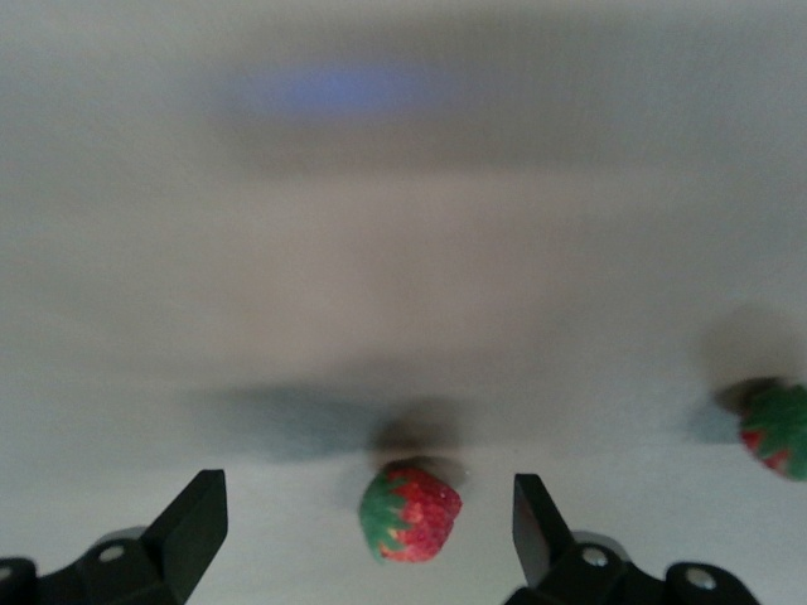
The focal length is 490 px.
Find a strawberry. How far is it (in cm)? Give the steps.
Position in the image: (410, 509)
Edge pixels: (385, 557), (427, 473)
Size in the image = sqrt((427 - 385)^2 + (557 - 473)^2) = 94 px
Real size ≈ 3.0 cm
Depth = focal length * real size / size in the image = 490 * 3.0 / 94 = 15.6 cm
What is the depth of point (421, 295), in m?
0.14
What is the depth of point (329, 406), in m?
0.16
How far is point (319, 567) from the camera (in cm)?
21.2
